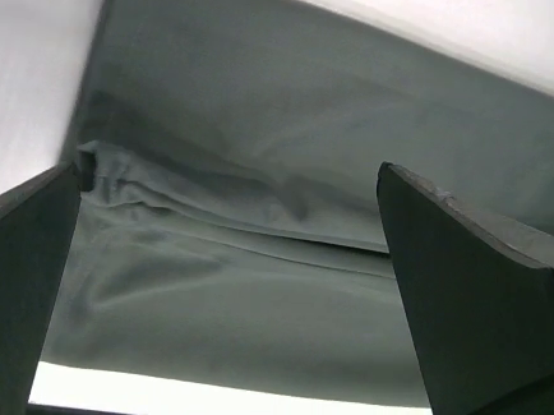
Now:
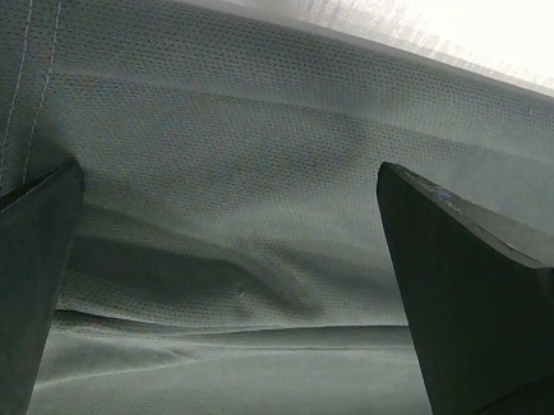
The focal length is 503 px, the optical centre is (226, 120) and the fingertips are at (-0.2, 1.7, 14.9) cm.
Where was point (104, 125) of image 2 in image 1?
[186, 66]
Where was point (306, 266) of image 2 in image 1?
[310, 191]
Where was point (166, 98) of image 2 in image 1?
[226, 48]
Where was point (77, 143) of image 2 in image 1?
[168, 78]
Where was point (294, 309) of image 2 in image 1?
[305, 221]
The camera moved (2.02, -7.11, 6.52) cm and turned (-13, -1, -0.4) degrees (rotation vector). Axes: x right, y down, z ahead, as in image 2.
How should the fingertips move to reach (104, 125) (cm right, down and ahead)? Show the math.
In image 1: (186, 66)
Lens distortion: small
Without the rotation = (186, 66) rotated by (13, 1, 0.4) degrees = (194, -55)
Parallax in y = -55 - 125 = -180 px
Pixels from centre = -55 - 120 = -175 px
Depth = (focal length * move down - pixels from centre * move ahead) / parallax = (503 * (-7.11) - (-175) * 6.52) / (-180) = (-3576.33 - (-1141)) / (-180) = -2435.33 / (-180) = 13.5 cm
Right of the camera = (x - centre x) * depth / focal length = (104 - 226) * 13.5 / 503 = -3.3 cm
Down from the camera = (y - centre y) * depth / focal length = (125 - 120) * 13.5 / 503 = 0.1 cm
Offset = (right, down, depth) - fingertips = (-3.3, 0.1, 13.5) - (-0.2, 1.7, 14.9) = (-3.1, -1.6, -1.4) cm
Between the fingers? no
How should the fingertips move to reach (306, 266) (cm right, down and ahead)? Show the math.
In image 1: (310, 191)
Lens distortion: small
Without the rotation = (310, 191) rotated by (13, 1, 0.4) degrees = (318, 77)
Parallax in y = 77 - 266 = -189 px
Pixels from centre = 77 - 120 = -43 px
Depth = (focal length * move down - pixels from centre * move ahead) / parallax = (503 * (-7.11) - (-43) * 6.52) / (-189) = (-3576.33 - (-280.36)) / (-189) = -3295.97 / (-189) = 17.4 cm
Right of the camera = (x - centre x) * depth / focal length = (306 - 226) * 17.4 / 503 = 2.8 cm
Down from the camera = (y - centre y) * depth / focal length = (266 - 120) * 17.4 / 503 = 5.1 cm
Offset = (right, down, depth) - fingertips = (2.8, 5.1, 17.4) - (-0.2, 1.7, 14.9) = (3.0, 3.4, 2.5) cm
Between the fingers? no
